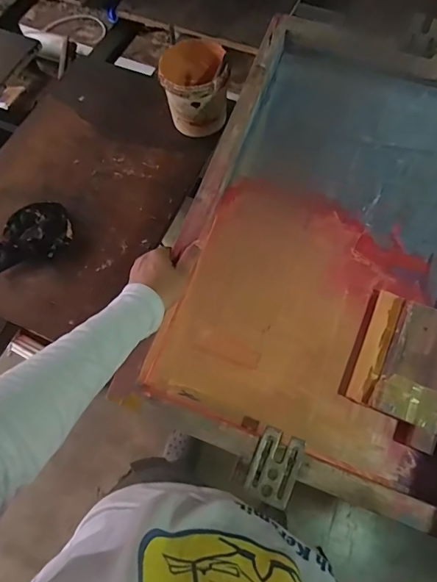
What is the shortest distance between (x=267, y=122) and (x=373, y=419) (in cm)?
47.1

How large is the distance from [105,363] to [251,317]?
213 millimetres

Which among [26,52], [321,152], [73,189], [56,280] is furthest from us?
[26,52]

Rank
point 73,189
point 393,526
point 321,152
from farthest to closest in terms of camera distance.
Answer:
point 393,526
point 73,189
point 321,152

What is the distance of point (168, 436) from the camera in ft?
4.825

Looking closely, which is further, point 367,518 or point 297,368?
point 367,518

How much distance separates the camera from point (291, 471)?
0.474 meters

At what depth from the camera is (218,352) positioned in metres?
0.563

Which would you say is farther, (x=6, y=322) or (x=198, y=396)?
(x=6, y=322)

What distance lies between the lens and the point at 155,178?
79.7 centimetres

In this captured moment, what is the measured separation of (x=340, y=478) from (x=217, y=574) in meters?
0.196

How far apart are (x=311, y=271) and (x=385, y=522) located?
3.674 ft

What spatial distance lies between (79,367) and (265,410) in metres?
0.245

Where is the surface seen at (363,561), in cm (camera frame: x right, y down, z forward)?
(45.9, 85.4, 129.2)

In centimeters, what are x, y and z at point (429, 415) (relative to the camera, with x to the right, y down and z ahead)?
(25.5, 15.1, 49.4)

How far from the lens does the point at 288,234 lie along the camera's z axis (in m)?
0.594

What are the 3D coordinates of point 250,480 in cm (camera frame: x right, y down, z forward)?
(3.7, 22.0, 47.3)

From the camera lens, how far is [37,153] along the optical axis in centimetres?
83.0

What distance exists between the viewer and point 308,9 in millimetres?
1037

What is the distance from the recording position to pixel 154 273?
0.518m

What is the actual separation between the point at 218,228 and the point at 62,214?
32.2 centimetres

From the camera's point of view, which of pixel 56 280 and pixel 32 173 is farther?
pixel 32 173

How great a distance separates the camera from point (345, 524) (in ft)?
4.371
